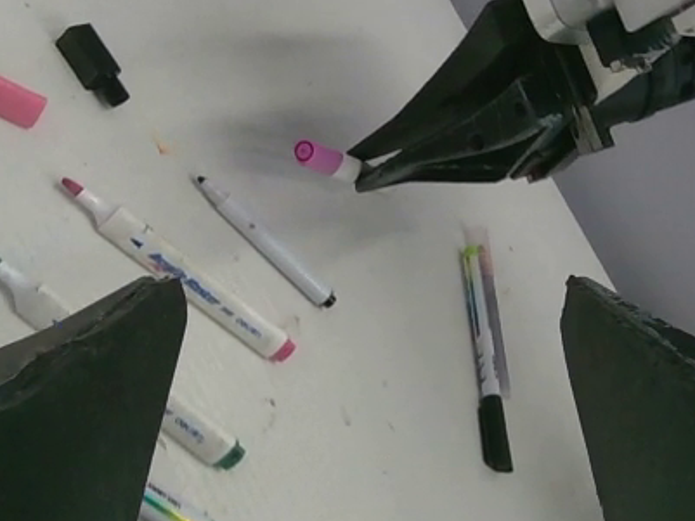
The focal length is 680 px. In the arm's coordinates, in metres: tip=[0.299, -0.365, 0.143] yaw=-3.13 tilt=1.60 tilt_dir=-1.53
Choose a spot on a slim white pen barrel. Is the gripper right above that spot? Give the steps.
Slim white pen barrel: pixel (238, 217)
Going straight down, the gripper lands at: (83, 445)
Offset right in the image ≈ 0.033 m
Offset up in the image ≈ 0.112 m
Image right, in the arm's axes = (cos(yaw), sin(yaw)) = (cos(-3.13), sin(-3.13)) = (-1.000, -0.012)
Image up, in the arm's axes = (-sin(yaw), cos(yaw)) = (0.012, -1.000)
Move = offset right · image right + offset up · image up = 0.033 · (-1.000, -0.012) + 0.112 · (0.012, -1.000) = (-0.032, -0.112) m
Goal = tip + move = (0.299, -0.365) + (-0.032, -0.112) = (0.267, -0.477) m
Length of the move = √((-0.032)² + (-0.112)²) = 0.116 m
Lined up (within 0.02 m)? 0.116 ≥ 0.02, so no
